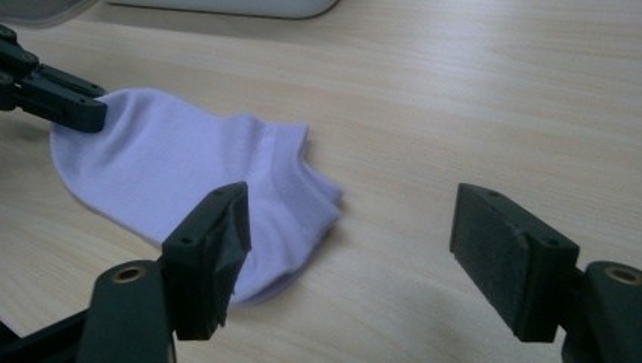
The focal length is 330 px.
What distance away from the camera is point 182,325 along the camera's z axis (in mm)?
68

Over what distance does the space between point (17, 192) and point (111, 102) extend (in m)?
0.08

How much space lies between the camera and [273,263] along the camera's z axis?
0.14 meters

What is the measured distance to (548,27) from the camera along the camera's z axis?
211mm

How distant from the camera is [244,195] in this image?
0.09m

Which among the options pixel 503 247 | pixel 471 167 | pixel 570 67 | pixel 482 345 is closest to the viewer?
pixel 503 247

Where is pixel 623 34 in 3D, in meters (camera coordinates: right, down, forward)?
(0.182, -0.089, 0.196)

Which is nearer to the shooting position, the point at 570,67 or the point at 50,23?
the point at 570,67

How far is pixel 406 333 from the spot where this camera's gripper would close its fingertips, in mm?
57

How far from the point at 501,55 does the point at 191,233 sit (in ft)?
0.71

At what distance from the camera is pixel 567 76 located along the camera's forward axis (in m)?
0.18

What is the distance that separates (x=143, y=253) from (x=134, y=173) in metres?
0.05

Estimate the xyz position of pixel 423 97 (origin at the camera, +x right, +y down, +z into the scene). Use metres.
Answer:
(0.062, -0.051, 0.195)

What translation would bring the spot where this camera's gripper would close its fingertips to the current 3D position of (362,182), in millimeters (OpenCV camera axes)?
(13, -8, 56)

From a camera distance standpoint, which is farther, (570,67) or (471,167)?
(570,67)

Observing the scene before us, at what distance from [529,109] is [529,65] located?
0.04 meters

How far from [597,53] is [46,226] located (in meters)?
0.34

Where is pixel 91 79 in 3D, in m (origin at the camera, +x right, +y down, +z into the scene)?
(-0.193, -0.087, 0.276)

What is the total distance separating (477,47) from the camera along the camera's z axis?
0.696 ft

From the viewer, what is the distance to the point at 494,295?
0.08m

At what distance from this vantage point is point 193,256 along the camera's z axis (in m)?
0.06

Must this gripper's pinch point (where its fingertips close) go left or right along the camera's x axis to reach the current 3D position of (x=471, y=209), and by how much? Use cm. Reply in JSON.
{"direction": "right", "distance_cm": 3.4}

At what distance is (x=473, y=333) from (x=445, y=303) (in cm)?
1.4

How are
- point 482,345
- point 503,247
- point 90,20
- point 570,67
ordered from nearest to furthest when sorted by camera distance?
point 503,247 → point 482,345 → point 570,67 → point 90,20

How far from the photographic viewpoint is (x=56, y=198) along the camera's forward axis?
201 millimetres

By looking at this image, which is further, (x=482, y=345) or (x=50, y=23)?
(x=50, y=23)

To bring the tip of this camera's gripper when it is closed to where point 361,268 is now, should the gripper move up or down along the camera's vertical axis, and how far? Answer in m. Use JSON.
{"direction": "down", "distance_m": 0.029}
